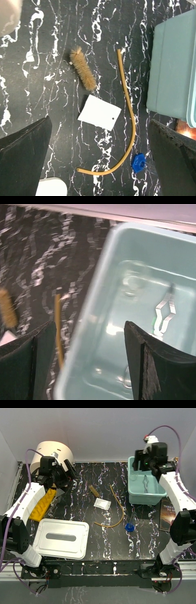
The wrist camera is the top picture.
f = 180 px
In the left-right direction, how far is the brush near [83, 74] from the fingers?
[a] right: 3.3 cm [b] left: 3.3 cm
[b]
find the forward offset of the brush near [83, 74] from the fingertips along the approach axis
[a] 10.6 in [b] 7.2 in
[b]
